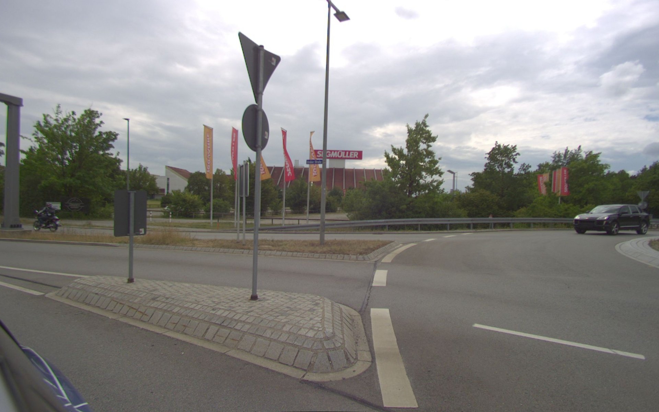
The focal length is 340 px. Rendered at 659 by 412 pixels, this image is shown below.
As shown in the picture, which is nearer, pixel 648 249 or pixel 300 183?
pixel 648 249

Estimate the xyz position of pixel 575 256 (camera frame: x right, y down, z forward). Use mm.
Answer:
(7532, 1503, 10264)

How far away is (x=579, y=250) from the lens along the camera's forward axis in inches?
472

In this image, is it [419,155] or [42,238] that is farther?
[419,155]

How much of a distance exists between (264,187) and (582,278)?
6868 mm

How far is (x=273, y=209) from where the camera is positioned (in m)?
64.7

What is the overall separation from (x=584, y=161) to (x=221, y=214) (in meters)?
52.4

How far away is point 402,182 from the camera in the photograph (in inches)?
1163

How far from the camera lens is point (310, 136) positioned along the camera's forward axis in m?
28.3

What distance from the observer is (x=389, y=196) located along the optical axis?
29.3 meters

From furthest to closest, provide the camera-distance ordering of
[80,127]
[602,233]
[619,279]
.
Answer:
[80,127] → [602,233] → [619,279]

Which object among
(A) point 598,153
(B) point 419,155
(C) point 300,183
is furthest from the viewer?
(C) point 300,183

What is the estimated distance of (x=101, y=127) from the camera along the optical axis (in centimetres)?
3317

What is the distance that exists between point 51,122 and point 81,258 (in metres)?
29.9

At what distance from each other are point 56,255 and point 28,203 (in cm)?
2788

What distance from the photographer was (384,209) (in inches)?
1147

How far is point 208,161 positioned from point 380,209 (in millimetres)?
14766

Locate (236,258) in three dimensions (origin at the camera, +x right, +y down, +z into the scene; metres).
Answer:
(-2.45, 1.46, 9.59)

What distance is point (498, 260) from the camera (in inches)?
373

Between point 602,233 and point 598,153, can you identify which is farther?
point 598,153

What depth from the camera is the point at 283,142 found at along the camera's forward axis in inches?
1075

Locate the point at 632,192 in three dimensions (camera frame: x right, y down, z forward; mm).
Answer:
(51036, -1939, 56702)

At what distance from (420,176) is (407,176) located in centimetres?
114
